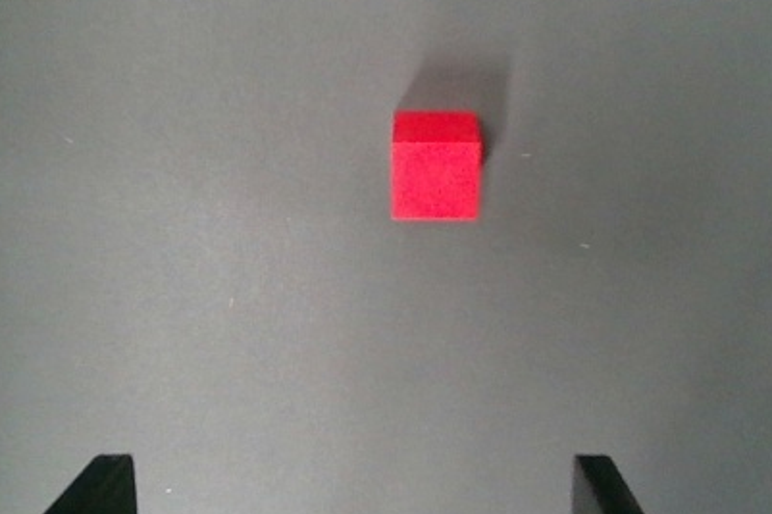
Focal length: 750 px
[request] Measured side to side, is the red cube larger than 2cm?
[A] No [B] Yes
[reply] B
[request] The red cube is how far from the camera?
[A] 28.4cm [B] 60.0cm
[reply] A
